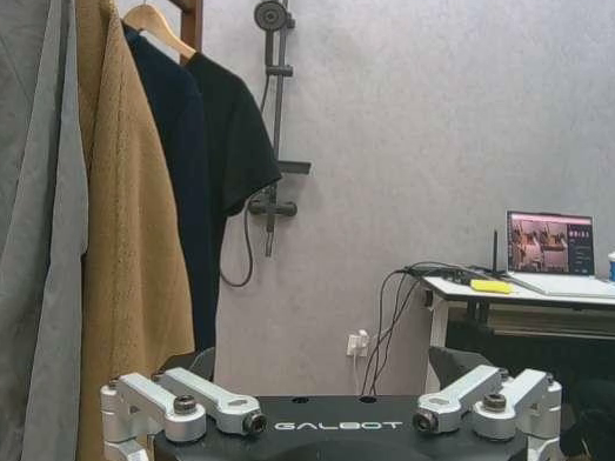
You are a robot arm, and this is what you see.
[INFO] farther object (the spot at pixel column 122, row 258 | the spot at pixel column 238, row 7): The spot at pixel column 238, row 7
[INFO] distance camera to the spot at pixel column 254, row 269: 6 feet
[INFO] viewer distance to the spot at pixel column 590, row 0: 6 feet
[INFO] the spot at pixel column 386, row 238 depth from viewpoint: 6 feet
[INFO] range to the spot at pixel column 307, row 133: 6 feet
